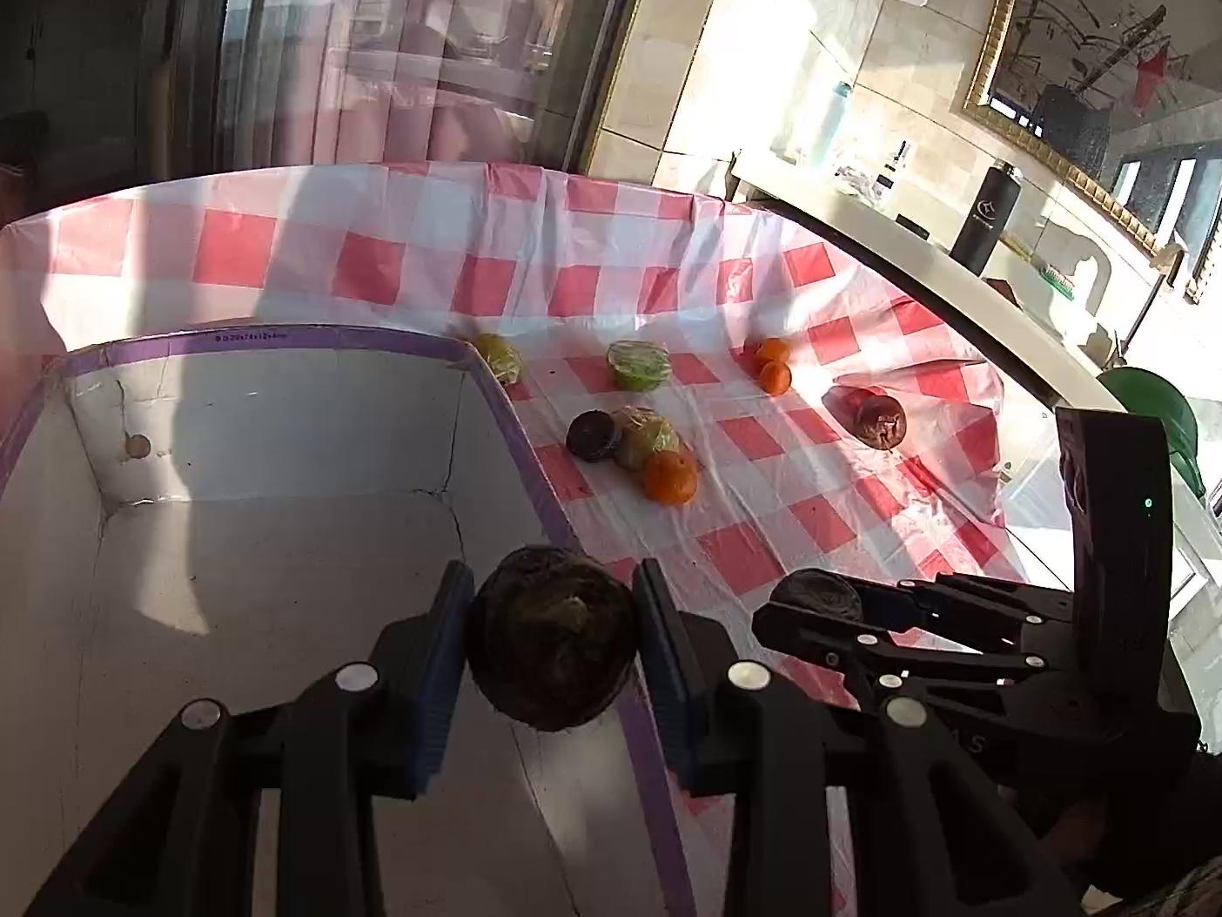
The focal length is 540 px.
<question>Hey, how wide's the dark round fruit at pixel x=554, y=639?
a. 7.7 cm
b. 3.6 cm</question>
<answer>b</answer>
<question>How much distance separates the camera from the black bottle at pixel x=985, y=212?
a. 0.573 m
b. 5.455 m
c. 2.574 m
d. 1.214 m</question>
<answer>a</answer>
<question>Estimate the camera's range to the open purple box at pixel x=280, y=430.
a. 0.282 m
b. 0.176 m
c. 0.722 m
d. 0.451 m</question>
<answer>a</answer>
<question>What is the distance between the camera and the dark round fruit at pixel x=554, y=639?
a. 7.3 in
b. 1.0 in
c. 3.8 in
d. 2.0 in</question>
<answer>c</answer>
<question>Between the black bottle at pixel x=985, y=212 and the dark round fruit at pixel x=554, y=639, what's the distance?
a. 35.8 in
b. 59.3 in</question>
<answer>a</answer>
